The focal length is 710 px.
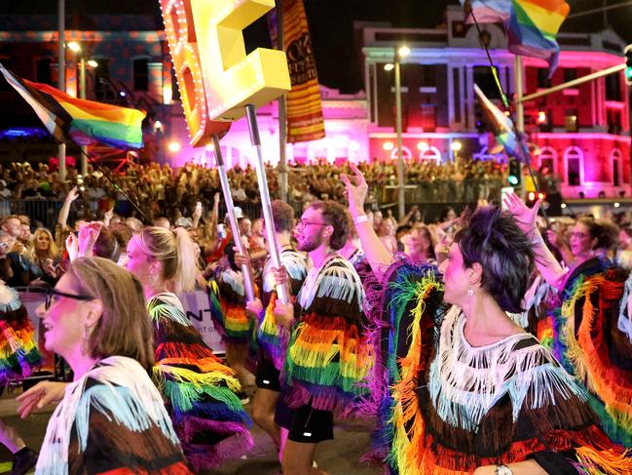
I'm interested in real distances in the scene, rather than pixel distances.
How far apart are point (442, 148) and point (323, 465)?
120ft

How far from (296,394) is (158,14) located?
33631mm

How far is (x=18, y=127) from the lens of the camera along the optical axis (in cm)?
3228

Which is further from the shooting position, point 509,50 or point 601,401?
point 509,50

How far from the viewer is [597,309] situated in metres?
5.39

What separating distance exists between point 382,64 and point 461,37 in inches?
207

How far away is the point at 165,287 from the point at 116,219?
4740mm

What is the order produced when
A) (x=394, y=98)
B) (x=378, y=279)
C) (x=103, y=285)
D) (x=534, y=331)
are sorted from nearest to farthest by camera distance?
(x=103, y=285)
(x=378, y=279)
(x=534, y=331)
(x=394, y=98)

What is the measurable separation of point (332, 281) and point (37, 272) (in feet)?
19.0

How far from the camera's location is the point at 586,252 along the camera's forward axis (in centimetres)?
620

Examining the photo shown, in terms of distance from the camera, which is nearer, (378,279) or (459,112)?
(378,279)

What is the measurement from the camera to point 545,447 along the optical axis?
2.42 metres

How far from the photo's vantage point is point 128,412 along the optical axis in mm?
2223

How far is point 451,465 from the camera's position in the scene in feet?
8.84

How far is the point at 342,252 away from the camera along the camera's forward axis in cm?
605

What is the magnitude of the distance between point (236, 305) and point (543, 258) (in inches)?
211

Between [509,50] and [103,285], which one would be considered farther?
[509,50]

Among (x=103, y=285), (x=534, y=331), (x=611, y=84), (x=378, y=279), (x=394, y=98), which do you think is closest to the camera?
(x=103, y=285)

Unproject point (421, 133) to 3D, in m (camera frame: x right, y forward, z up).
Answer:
(6.10, 41.44, 6.04)

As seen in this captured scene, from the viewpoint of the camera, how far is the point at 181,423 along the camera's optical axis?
371 centimetres

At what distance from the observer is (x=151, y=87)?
34469mm

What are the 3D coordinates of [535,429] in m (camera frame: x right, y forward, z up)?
(0.76, 2.48, -0.67)

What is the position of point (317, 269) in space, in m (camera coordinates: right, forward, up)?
(0.01, 5.31, -0.24)
